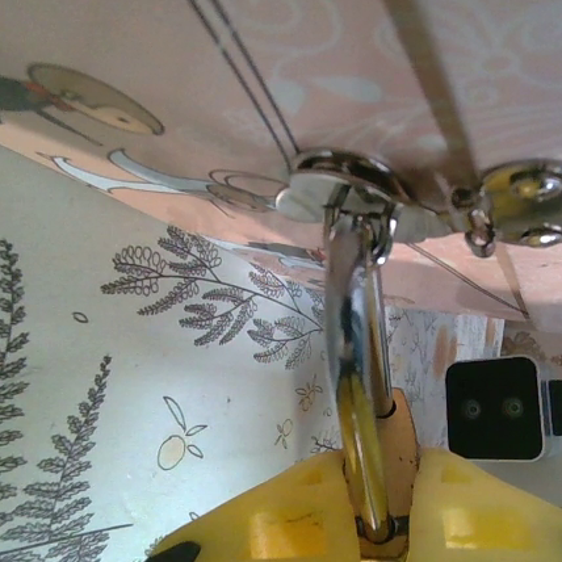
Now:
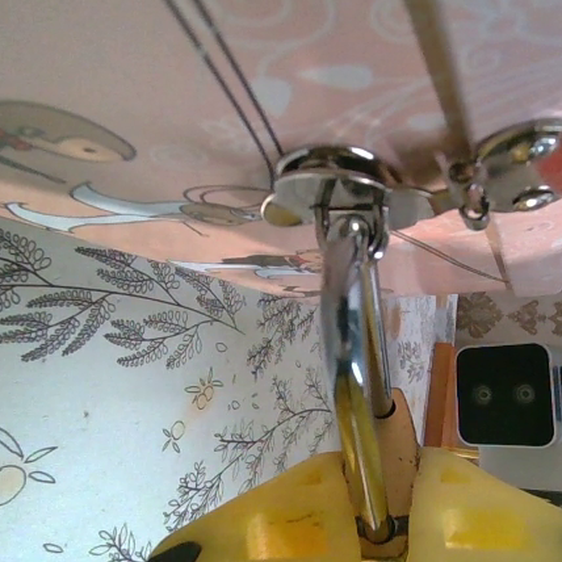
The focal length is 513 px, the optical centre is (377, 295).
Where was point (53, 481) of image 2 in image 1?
[201, 456]
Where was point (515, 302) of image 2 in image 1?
[558, 345]
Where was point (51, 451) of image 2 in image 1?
[203, 428]
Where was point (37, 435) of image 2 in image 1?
[195, 412]
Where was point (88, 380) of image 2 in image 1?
[233, 369]
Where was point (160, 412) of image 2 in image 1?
[275, 408]
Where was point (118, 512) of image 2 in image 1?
hidden
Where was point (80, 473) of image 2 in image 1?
[219, 453]
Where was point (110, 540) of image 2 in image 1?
hidden
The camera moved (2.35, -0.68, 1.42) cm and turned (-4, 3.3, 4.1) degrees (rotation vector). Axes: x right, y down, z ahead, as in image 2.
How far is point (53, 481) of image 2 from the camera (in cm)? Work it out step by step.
In image 1: (201, 456)
Lens distortion: small
Corrected for the turn = (201, 456) rotated by (4, -3.3, -4.1) degrees = (182, 433)
Shift in x = 182 - 53 = 129 px
Pixels from centre = 182 - 377 = -195 px
Depth = (focal length · move right - pixels from centre · move ahead) / shift = (513 · 2.35 - (-195) · 1.42) / 129 = (1205.55 - (-276.9)) / 129 = 1482.45 / 129 = 11.5 cm
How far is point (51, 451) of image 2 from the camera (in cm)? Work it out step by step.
In image 1: (203, 428)
Lens distortion: small
Corrected for the turn = (203, 428) rotated by (4, -3.3, -4.1) degrees = (181, 406)
Shift in x = 181 - 51 = 130 px
Pixels from centre = 181 - 377 = -196 px
Depth = (focal length · move right - pixels from centre · move ahead) / shift = (513 · 2.35 - (-196) · 1.42) / 130 = (1205.55 - (-278.32)) / 130 = 1483.87 / 130 = 11.4 cm
